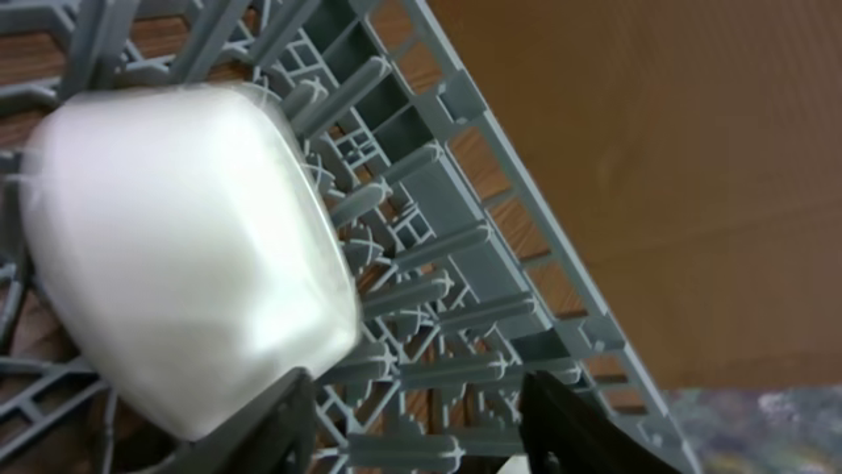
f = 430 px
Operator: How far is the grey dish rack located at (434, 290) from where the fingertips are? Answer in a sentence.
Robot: From the fingertips, the distance to the grey dish rack located at (434, 290) comes to 0.114m.
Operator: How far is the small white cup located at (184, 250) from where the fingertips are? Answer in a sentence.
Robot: From the fingertips, the distance to the small white cup located at (184, 250) comes to 0.064m.
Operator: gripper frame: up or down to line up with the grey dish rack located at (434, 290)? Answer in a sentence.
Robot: In the gripper's own frame, pointing straight at the grey dish rack located at (434, 290) requires the gripper to move down.
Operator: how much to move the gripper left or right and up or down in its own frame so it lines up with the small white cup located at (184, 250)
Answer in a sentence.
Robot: To center the small white cup located at (184, 250) on the tool axis, the gripper moves 0.056m left and 0.025m up.
